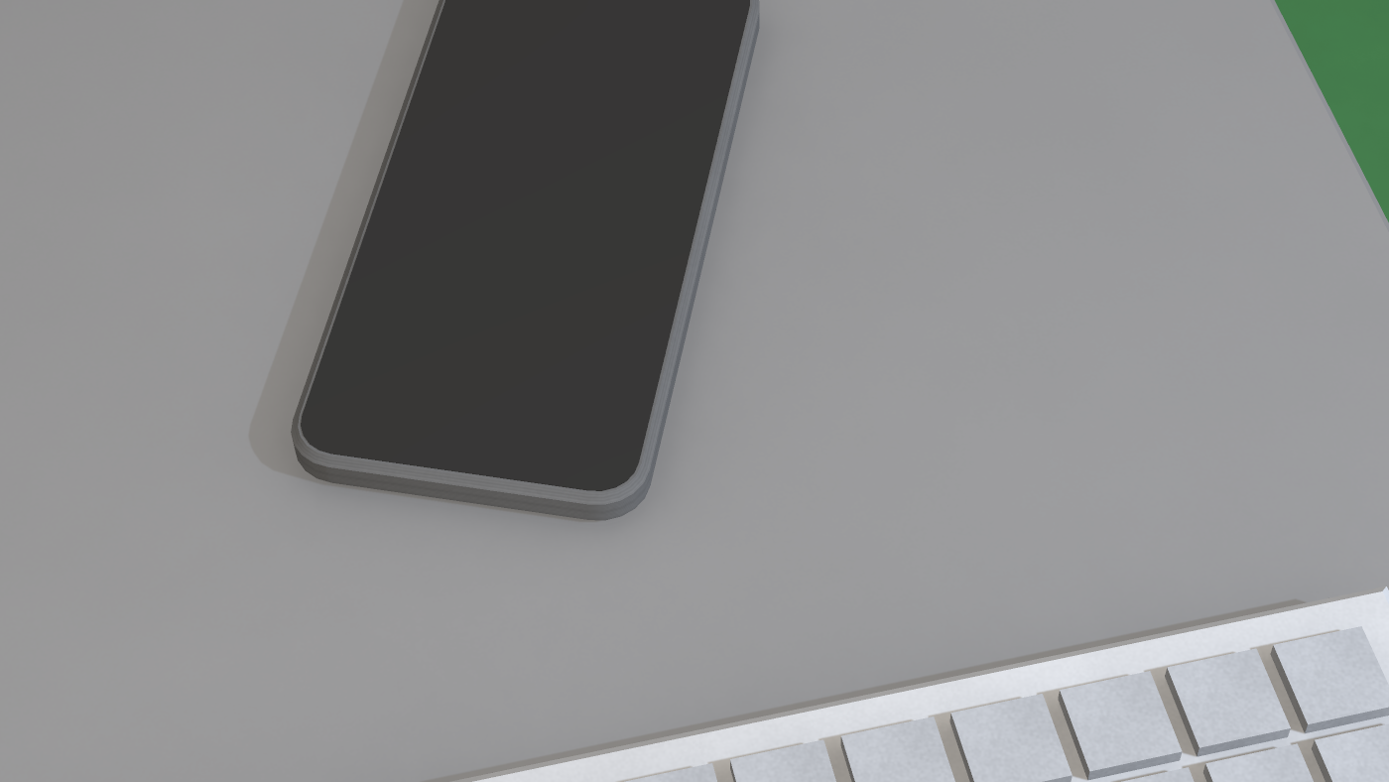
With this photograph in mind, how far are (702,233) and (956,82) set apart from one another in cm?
7.2

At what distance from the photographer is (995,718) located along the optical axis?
1.405 feet

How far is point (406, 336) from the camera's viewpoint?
491 mm

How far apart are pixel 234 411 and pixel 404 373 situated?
3.4cm

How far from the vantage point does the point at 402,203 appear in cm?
51.2

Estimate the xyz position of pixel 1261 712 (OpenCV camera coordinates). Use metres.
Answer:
(0.095, 0.054, 0.428)

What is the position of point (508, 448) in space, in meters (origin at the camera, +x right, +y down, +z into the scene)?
(-0.034, 0.011, 0.475)

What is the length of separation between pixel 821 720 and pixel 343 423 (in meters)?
0.110

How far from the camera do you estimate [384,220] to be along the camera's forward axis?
50.9 centimetres

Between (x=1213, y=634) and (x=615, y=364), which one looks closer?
(x=1213, y=634)

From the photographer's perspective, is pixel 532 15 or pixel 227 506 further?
pixel 532 15

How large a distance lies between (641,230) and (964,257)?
0.213ft

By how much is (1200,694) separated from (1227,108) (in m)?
0.155

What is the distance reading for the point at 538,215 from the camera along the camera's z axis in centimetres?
51.0

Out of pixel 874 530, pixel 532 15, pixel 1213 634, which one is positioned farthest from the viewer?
pixel 532 15

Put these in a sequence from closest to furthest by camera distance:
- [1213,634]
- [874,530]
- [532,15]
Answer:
[1213,634] → [874,530] → [532,15]

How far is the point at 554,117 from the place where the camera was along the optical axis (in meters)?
0.526

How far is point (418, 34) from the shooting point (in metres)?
0.553

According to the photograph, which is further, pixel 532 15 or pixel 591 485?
pixel 532 15

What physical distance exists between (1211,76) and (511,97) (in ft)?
0.485

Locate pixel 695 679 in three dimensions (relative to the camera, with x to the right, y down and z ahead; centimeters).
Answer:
(0.0, 5.1, 45.4)

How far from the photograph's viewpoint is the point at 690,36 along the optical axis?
0.540 m

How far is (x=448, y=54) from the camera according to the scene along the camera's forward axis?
538 millimetres
